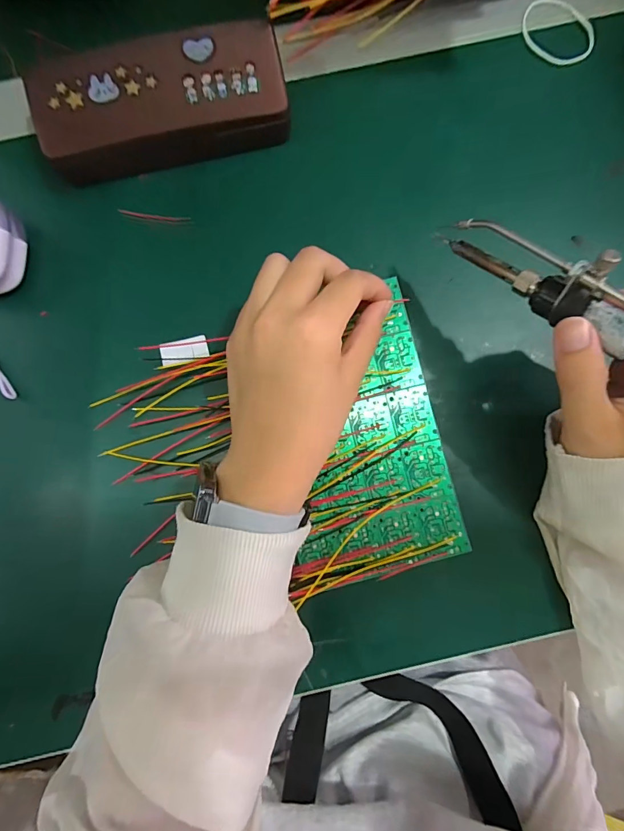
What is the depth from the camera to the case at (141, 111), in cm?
25.8
